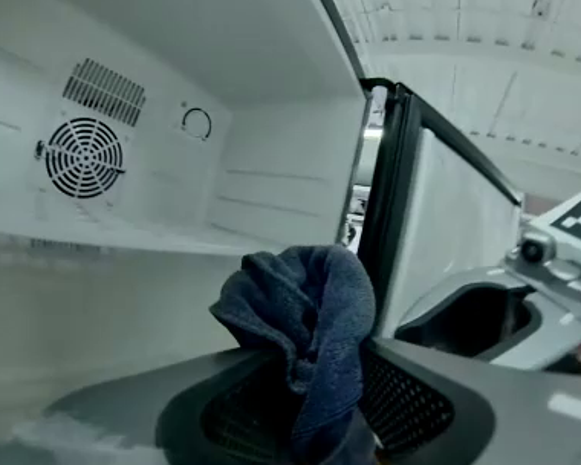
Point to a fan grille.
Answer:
(78,156)

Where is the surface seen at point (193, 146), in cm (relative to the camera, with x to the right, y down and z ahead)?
(-13.6, -11.8, 29.9)

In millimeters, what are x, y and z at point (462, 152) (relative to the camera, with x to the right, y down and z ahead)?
(239, -113, 261)

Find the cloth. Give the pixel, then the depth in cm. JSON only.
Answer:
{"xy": [311, 346], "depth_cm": 9.0}

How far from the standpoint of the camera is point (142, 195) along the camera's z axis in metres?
0.257

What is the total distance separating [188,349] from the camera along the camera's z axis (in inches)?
12.88

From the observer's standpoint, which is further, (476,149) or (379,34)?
(379,34)

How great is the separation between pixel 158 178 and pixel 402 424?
12.64 inches

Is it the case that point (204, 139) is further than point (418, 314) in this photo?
Yes

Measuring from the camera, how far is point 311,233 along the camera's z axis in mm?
247

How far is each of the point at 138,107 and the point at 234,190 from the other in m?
0.158

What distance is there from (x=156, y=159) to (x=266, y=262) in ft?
0.811

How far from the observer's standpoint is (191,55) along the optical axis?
21.2cm

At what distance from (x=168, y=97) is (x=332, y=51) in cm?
20.8

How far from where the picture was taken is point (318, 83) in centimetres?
22.3

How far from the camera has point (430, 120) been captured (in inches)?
8.94

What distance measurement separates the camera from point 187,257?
334 mm

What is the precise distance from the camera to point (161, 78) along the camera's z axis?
9.27 inches

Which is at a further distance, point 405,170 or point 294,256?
point 405,170
